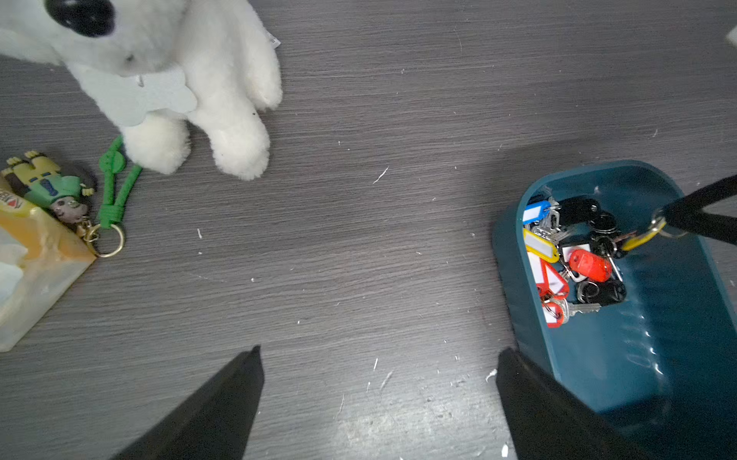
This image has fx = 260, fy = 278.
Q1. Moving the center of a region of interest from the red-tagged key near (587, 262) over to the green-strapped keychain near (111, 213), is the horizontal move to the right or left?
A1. left

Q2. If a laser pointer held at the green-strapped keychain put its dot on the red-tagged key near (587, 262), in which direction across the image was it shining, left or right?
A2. right

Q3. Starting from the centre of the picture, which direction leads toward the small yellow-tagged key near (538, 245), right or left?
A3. right

